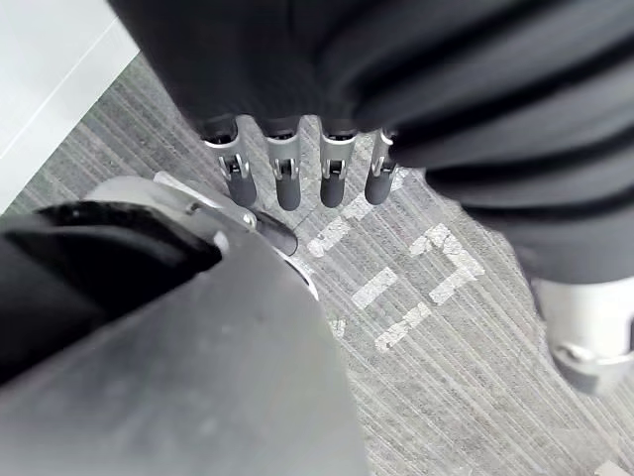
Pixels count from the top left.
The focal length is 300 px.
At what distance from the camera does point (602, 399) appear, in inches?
About 31.3 inches from the camera.
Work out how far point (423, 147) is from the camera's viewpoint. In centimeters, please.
Estimated at 6.6 centimeters.
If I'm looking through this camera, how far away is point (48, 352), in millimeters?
It's about 70 millimeters away.
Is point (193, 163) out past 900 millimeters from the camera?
no
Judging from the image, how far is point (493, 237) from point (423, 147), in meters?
Approximately 0.703 meters.
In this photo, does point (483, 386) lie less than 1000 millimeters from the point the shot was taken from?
yes
